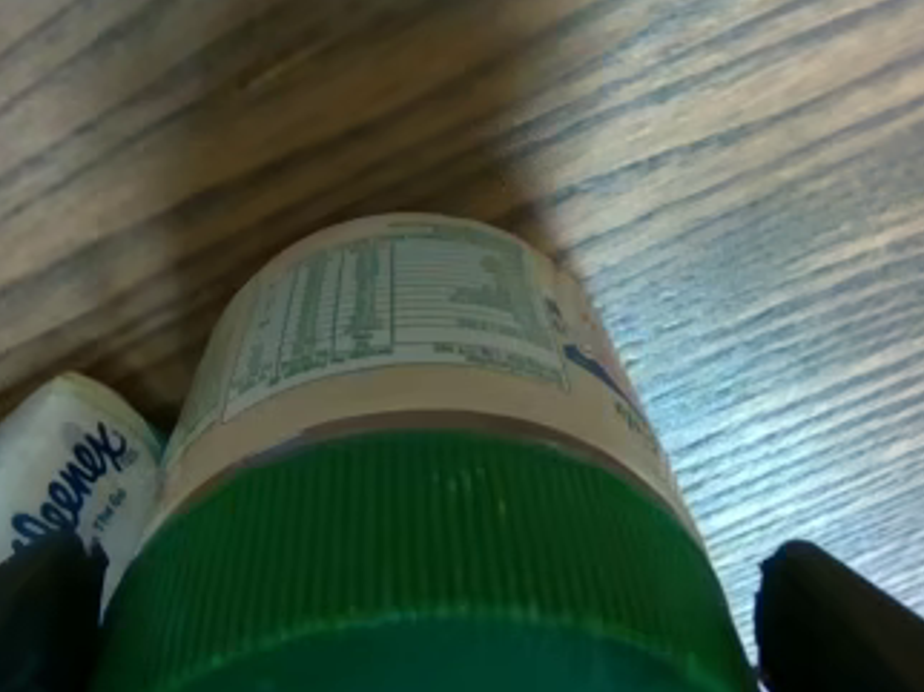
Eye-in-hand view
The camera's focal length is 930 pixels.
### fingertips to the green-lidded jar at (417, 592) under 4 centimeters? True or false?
True

